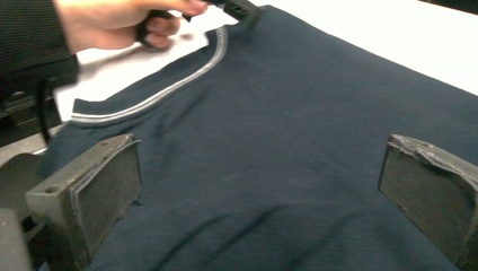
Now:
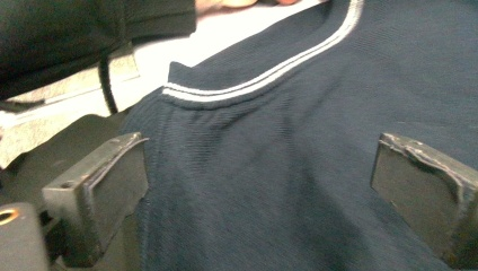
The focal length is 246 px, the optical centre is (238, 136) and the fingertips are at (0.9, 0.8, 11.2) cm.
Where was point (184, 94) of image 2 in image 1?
[83, 119]
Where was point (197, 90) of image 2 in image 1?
[94, 115]
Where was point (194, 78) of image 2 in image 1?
[92, 107]
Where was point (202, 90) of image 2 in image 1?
[98, 115]
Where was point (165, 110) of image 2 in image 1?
[67, 130]
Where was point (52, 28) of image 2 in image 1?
out of view
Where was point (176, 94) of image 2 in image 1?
[77, 119]
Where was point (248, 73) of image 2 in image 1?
[135, 100]
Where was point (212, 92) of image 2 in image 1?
[106, 115]
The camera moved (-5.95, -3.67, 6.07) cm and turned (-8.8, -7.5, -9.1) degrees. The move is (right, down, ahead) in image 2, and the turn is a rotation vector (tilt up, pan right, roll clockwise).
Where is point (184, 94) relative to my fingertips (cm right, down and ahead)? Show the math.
Match in image 1: (83, 119)
Lens distortion: small
With the camera's turn undone = (83, 119) rotated by (8.8, 7.5, 9.1) degrees = (128, 62)
Parallax in x = 128 - 184 = -56 px
Pixels from centre = 128 - 238 = -110 px
Depth = (focal length * move right - pixels from centre * move ahead) / parallax = (246 * (-5.95) - (-110) * 6.07) / (-56) = (-1463.7 - (-667.7)) / (-56) = -796 / (-56) = 14.2 cm
Right of the camera = (x - centre x) * depth / focal length = (184 - 238) * 14.2 / 246 = -3.1 cm
Down from the camera = (y - centre y) * depth / focal length = (94 - 136) * 14.2 / 246 = -2.4 cm
From the fingertips = (right, down, depth) - fingertips = (-3.1, -2.4, 14.2) - (0.9, 0.8, 11.2) = (-4.0, -3.2, 3.0) cm
Between the fingers? no
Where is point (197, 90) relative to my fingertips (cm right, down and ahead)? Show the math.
Match in image 1: (94, 115)
Lens distortion: small
With the camera's turn undone = (94, 115) rotated by (8.8, 7.5, 9.1) degrees = (138, 59)
Parallax in x = 138 - 197 = -59 px
Pixels from centre = 138 - 238 = -100 px
Depth = (focal length * move right - pixels from centre * move ahead) / parallax = (246 * (-5.95) - (-100) * 6.07) / (-59) = (-1463.7 - (-607)) / (-59) = -856.7 / (-59) = 14.5 cm
Right of the camera = (x - centre x) * depth / focal length = (197 - 238) * 14.5 / 246 = -2.4 cm
Down from the camera = (y - centre y) * depth / focal length = (90 - 136) * 14.5 / 246 = -2.7 cm
From the fingertips = (right, down, depth) - fingertips = (-2.4, -2.7, 14.5) - (0.9, 0.8, 11.2) = (-3.3, -3.5, 3.3) cm
Between the fingers? no
